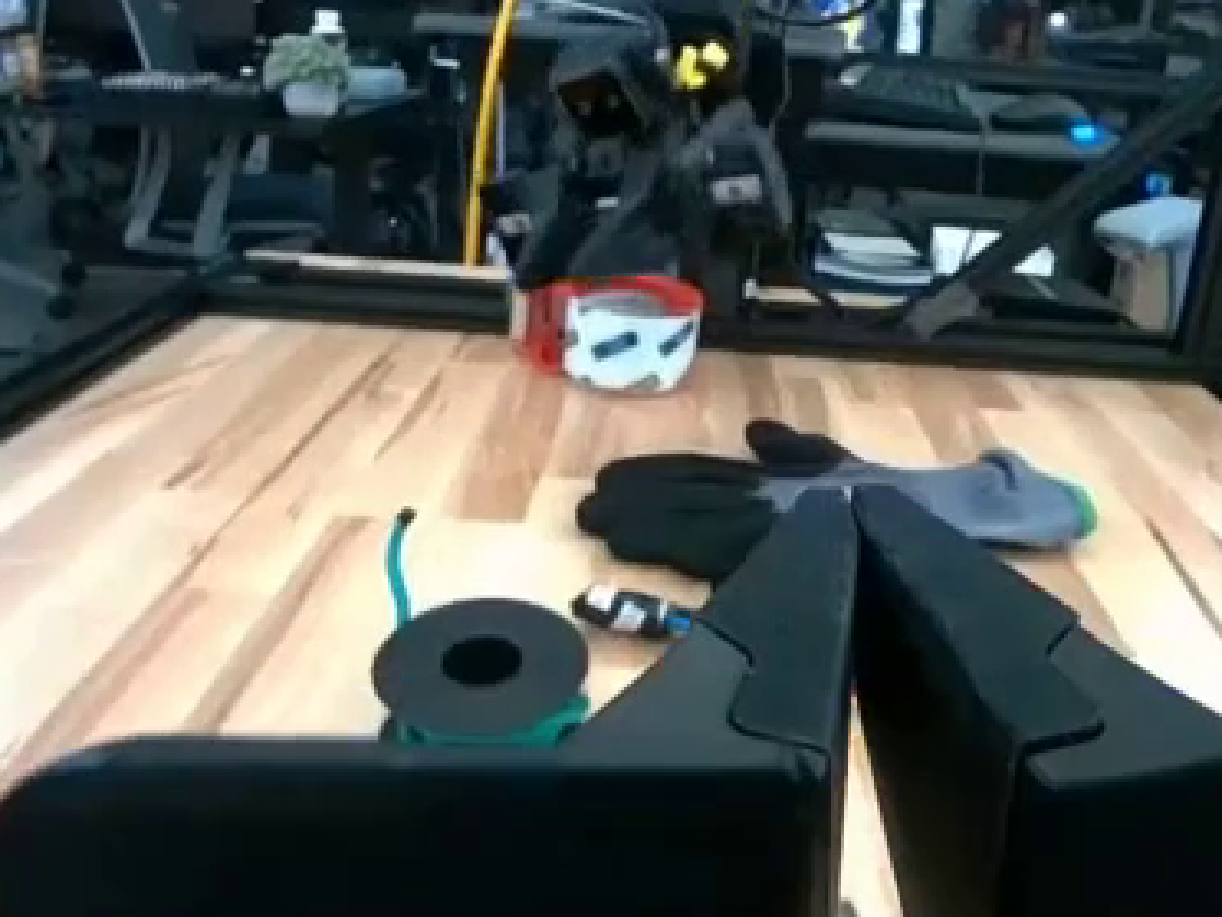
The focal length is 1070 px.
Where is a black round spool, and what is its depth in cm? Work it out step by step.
Position in the image: (477, 668)
Edge pixels: (376, 670), (586, 670)
Size in pixels = 586 − 376 = 210 px
Physical size ≈ 6.6 cm
Depth = focal length × physical size / size in pixels = 1070 × 6.6 / 210 = 33.6 cm
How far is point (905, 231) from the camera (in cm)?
114.5
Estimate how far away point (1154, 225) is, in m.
0.800
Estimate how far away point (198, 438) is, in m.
0.559
